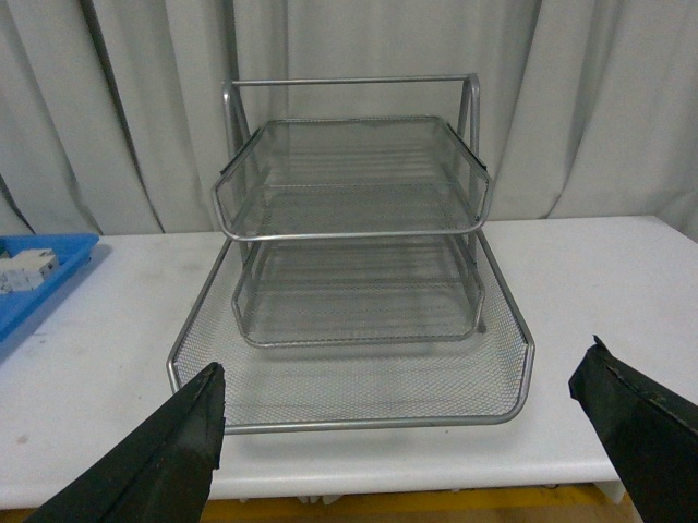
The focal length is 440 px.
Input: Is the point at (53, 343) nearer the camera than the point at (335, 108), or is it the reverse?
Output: point at (53, 343)
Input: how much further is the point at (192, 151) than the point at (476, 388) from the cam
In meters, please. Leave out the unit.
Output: 0.350
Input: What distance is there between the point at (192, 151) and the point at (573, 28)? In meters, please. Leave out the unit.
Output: 0.567
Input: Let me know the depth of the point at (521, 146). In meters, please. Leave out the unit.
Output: 0.668
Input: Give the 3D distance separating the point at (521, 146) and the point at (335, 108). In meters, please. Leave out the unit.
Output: 0.293
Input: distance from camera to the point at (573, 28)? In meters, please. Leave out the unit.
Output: 0.575
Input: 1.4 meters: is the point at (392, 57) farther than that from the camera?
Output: No
